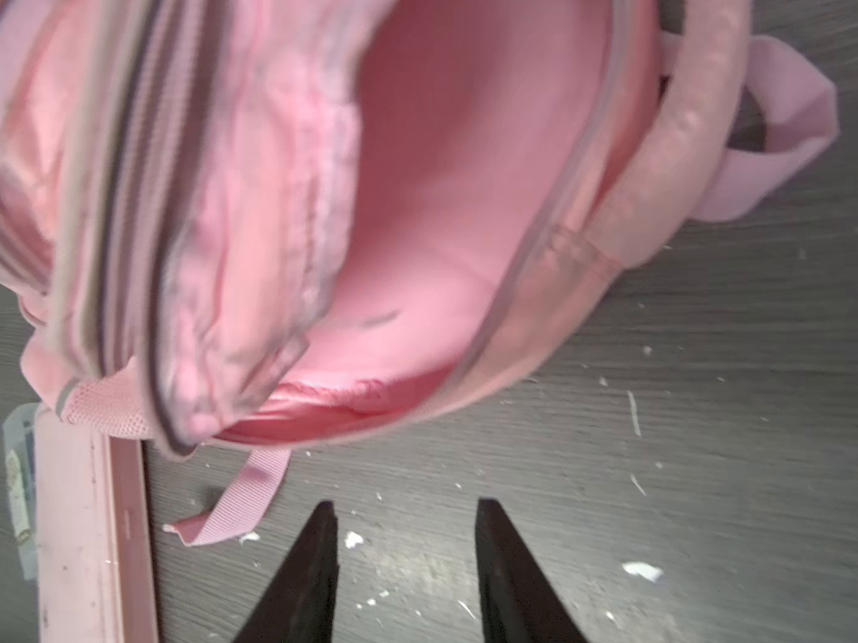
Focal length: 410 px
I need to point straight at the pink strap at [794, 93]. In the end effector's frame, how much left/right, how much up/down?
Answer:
Shift 151 millimetres to the right and 79 millimetres up.
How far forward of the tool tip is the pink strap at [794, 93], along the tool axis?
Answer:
That'd be 110 millimetres.
